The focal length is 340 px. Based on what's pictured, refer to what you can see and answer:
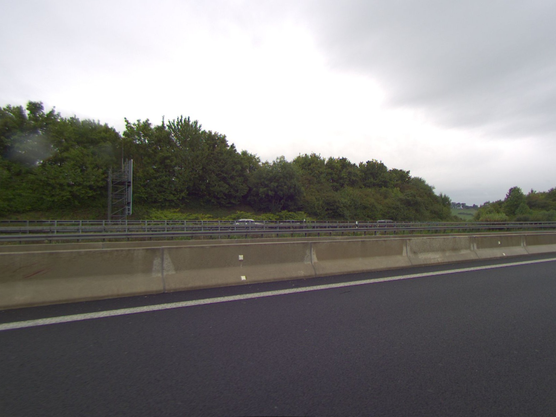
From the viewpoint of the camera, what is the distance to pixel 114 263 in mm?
6023

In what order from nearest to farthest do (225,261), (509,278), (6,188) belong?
(225,261), (509,278), (6,188)

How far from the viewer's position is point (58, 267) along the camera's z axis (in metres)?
5.61

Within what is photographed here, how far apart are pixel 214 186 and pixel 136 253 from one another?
41583 millimetres

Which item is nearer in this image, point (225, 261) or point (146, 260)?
point (146, 260)

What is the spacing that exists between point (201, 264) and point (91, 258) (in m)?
1.96

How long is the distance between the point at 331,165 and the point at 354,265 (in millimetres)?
59282

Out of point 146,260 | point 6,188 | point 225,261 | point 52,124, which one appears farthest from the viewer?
point 52,124

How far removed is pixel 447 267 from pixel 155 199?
40464 mm

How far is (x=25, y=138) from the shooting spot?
3880 centimetres

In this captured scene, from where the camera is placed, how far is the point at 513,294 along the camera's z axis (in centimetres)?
640

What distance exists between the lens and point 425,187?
251 feet

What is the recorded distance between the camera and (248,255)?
741cm

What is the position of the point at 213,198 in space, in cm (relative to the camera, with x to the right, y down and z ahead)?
(-918, -134, 4895)

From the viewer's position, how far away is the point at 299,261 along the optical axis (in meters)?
8.15

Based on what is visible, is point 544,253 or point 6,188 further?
point 6,188

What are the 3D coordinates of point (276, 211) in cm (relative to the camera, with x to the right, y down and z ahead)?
(-30, 34, 5002)

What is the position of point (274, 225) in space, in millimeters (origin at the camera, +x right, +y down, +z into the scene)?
(-336, 1372, 29259)

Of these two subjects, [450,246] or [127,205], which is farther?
[127,205]

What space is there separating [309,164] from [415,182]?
1138 inches

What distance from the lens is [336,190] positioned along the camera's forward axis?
63.2 meters

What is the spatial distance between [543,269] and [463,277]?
343 centimetres

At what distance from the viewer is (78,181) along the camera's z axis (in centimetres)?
4066
